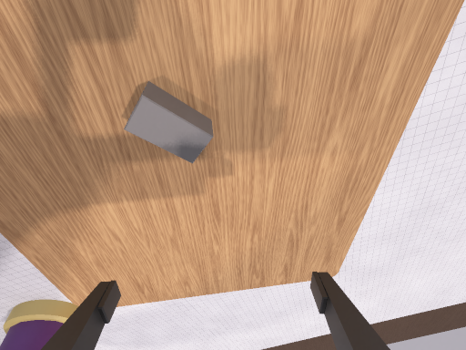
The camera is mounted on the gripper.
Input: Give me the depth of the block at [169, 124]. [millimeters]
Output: 148 millimeters
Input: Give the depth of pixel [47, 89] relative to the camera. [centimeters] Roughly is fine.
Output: 15 centimeters
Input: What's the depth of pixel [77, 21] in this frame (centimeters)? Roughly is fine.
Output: 13 centimeters
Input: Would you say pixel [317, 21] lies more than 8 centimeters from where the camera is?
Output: yes
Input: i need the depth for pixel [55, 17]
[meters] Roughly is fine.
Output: 0.13 meters
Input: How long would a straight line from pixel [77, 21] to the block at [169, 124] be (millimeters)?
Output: 71 millimeters
